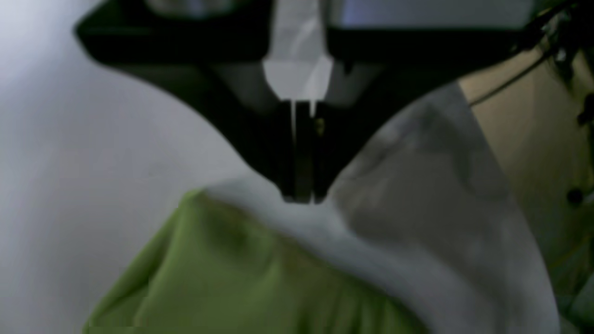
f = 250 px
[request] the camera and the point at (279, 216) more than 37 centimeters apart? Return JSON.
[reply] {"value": false}
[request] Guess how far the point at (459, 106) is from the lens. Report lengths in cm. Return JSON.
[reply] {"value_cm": 17.9}
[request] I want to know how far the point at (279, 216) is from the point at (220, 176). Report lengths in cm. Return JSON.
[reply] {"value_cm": 4.3}
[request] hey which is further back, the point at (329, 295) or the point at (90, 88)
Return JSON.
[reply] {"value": "point at (329, 295)"}
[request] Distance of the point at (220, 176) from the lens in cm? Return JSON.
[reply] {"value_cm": 14.7}
